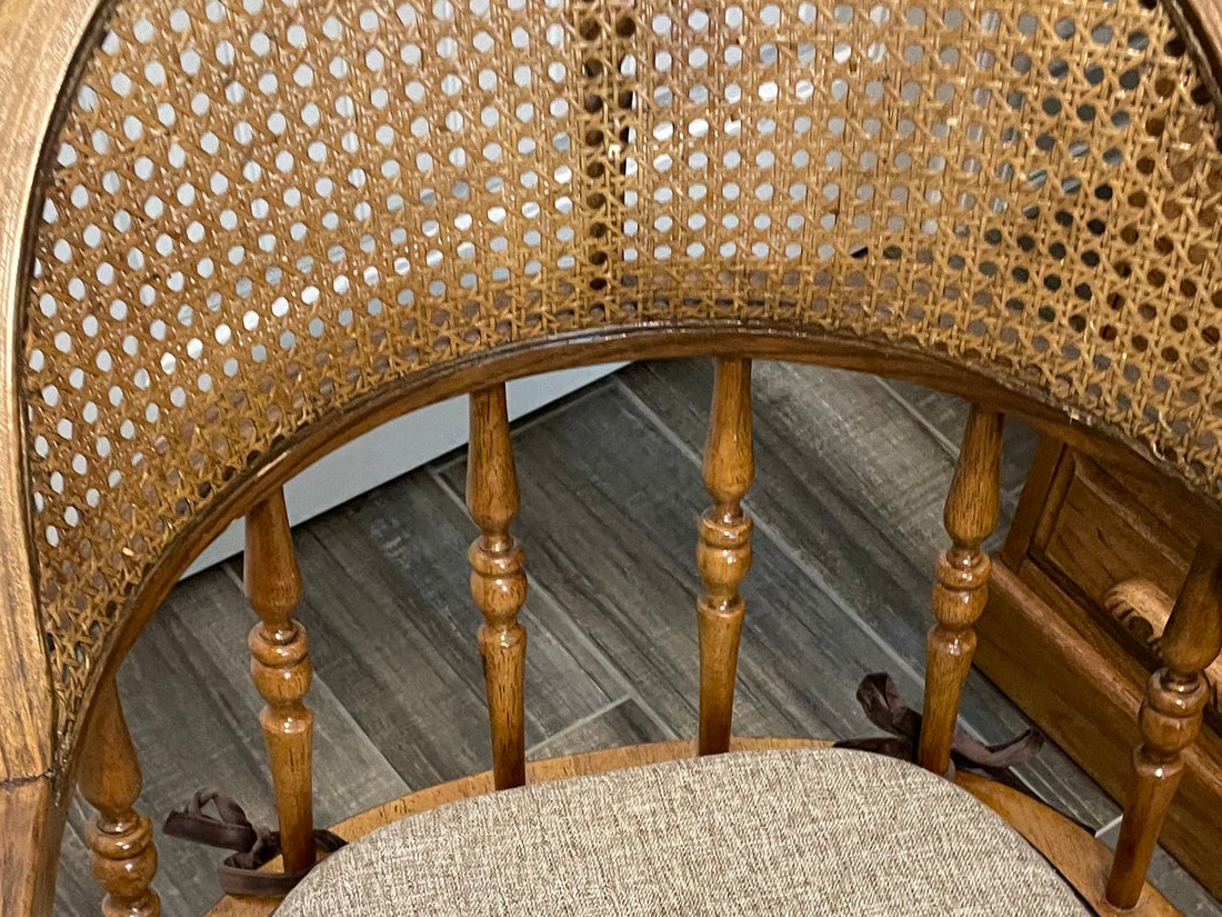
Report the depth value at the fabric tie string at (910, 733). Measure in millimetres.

The fabric tie string at (910, 733) sits about 1053 mm away.

